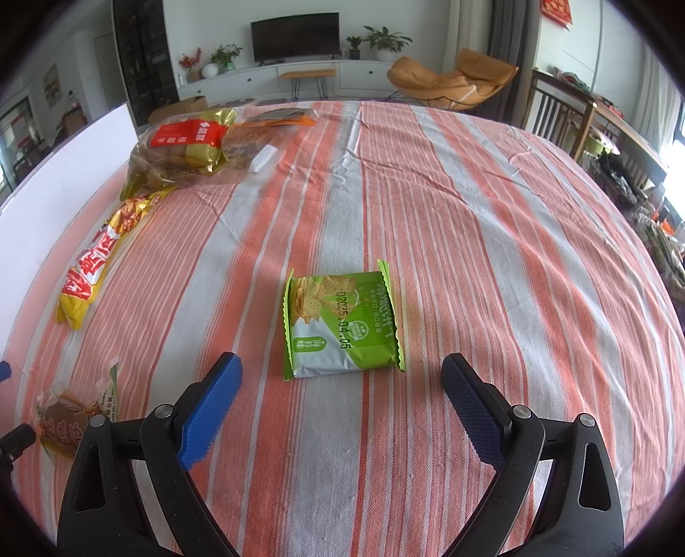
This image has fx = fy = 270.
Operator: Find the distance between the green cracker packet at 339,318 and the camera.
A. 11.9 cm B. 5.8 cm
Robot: A
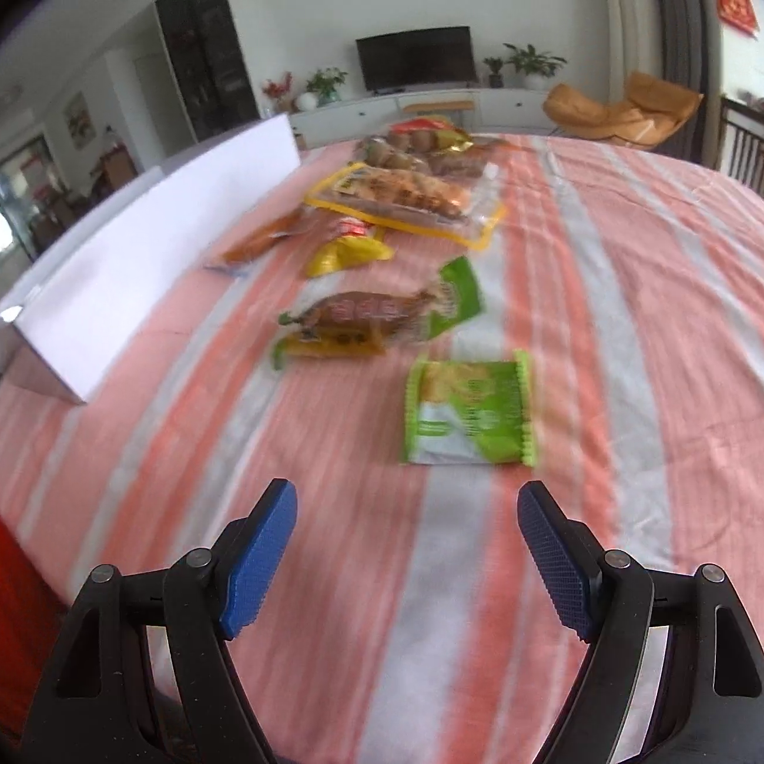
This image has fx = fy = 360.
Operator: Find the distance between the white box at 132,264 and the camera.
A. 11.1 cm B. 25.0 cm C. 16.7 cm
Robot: B
